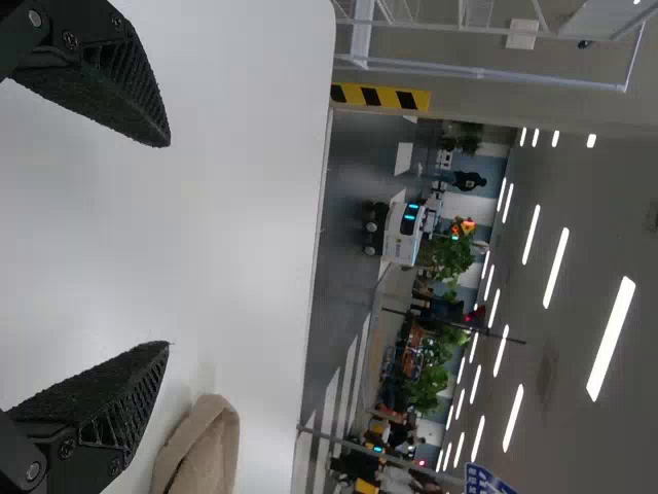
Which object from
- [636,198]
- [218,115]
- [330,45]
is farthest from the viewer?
[636,198]

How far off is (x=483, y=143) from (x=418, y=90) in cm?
998.7

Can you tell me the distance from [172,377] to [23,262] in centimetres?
17.9

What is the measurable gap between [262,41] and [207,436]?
0.376m

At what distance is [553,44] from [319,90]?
1.752 meters

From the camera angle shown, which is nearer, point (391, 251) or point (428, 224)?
point (391, 251)

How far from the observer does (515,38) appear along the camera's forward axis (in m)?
1.839

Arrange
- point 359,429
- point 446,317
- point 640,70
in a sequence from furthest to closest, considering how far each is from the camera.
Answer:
point 446,317
point 359,429
point 640,70

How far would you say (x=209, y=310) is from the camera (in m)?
0.388

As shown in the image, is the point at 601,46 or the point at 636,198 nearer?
the point at 601,46

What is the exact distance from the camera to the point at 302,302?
2.166ft

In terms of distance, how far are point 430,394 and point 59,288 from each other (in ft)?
32.708

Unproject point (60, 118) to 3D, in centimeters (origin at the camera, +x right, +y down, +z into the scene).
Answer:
(-14.1, -6.5, 20.9)

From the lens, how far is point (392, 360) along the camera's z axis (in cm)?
946.0

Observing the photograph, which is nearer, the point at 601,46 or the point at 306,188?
the point at 306,188

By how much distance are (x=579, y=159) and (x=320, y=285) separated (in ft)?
15.231

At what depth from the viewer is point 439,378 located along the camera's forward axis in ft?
30.951

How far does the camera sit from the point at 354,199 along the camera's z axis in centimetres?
432.6

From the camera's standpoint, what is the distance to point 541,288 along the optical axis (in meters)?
6.228

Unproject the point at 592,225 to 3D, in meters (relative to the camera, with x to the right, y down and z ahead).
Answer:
(3.191, -0.208, 4.830)

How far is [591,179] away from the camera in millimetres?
5221

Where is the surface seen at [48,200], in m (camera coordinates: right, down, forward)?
(-0.148, -0.023, 0.212)

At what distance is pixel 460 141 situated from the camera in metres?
11.359
